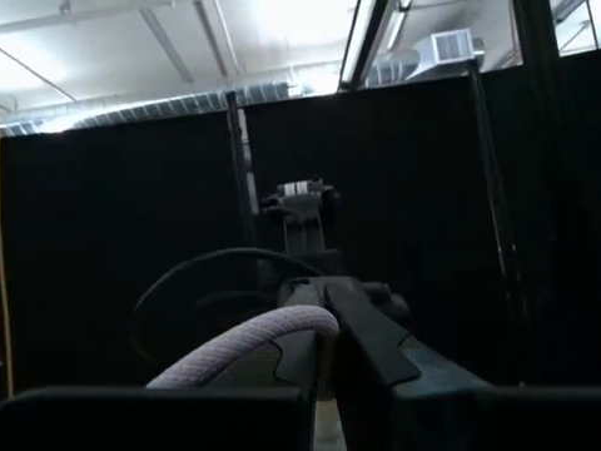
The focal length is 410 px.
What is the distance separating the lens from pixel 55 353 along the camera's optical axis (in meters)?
1.219

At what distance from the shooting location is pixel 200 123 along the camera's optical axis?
139.2cm

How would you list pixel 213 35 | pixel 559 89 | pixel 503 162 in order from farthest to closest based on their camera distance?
pixel 213 35 → pixel 503 162 → pixel 559 89

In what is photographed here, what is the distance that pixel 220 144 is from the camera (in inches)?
54.80

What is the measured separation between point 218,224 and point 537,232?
1.116 meters

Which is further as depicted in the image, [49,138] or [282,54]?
[282,54]

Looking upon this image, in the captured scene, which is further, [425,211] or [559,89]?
[425,211]

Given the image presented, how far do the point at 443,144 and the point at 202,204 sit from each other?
884 mm

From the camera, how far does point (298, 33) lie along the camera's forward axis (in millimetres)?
3311

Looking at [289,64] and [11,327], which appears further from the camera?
[289,64]

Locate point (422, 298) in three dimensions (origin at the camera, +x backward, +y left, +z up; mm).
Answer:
(-1382, -408, -247)

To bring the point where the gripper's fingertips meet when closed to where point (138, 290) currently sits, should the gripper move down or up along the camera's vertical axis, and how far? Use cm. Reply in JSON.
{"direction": "down", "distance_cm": 18.7}

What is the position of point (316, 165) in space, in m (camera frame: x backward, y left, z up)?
(-1.411, -0.052, 0.206)

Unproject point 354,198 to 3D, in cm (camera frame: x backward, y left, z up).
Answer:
(-141.1, -18.5, 9.3)

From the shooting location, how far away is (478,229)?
144.9cm

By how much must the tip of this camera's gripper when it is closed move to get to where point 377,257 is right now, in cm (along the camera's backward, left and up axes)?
(-127.4, -25.3, -8.8)

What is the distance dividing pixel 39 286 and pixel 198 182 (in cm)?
60.6

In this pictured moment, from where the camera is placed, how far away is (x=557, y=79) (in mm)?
591

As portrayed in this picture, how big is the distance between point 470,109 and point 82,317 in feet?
4.989

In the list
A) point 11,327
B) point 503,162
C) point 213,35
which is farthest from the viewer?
point 213,35

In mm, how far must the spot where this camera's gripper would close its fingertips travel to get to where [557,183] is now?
600

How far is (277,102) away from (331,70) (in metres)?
2.484

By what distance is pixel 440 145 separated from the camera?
148.2 centimetres

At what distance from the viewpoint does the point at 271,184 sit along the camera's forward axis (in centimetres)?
138.4

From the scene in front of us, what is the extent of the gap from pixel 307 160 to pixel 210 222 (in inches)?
15.43

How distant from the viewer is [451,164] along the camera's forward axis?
1.476m

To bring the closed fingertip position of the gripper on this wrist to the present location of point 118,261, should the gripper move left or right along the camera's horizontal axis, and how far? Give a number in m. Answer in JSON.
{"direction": "left", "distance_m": 0.597}
